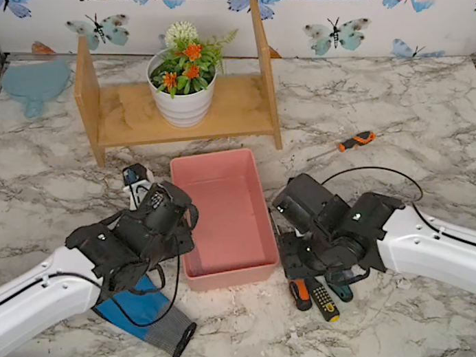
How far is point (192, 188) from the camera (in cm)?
100.5
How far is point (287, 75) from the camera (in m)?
1.206
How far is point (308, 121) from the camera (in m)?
1.122
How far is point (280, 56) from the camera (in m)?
1.254
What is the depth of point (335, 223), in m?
0.654
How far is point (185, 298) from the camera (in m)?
0.876
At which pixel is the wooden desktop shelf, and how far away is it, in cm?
(119, 113), 103.5 cm
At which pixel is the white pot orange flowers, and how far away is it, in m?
(183, 74), 0.901 m
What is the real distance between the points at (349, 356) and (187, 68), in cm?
53.3
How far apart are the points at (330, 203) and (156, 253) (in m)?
0.234
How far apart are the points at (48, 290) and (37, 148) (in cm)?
59.3
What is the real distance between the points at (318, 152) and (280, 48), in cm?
29.9
